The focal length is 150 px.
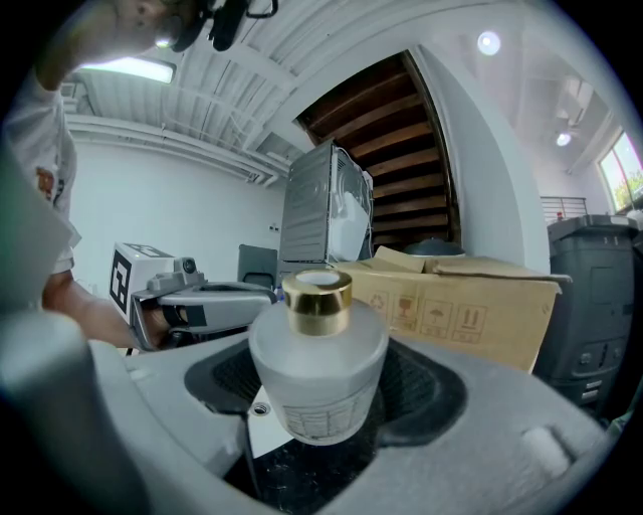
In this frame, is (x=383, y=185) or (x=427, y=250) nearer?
(x=427, y=250)

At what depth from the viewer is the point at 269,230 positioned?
268.6cm

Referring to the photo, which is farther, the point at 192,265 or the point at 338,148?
the point at 338,148

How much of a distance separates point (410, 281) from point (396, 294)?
4.0 centimetres

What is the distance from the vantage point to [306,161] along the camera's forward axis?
3.491 feet

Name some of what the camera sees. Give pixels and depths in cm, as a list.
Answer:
- bottle (318, 366): 5.7 cm

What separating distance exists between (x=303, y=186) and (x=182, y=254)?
198.1 cm

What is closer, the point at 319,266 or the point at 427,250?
the point at 319,266

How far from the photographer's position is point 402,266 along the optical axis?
75.2cm

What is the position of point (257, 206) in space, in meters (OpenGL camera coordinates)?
(-1.171, 0.869, -2.510)

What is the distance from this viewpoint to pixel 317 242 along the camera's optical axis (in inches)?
35.15

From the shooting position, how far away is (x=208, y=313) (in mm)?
104

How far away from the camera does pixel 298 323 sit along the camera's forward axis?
66 millimetres

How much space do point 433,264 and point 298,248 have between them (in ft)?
2.62

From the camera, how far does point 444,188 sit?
140.0 cm

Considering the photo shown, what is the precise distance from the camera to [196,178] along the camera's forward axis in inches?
68.59

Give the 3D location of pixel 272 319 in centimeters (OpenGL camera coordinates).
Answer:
(-2.9, -3.7, -8.1)

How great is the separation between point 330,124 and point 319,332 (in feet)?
6.81
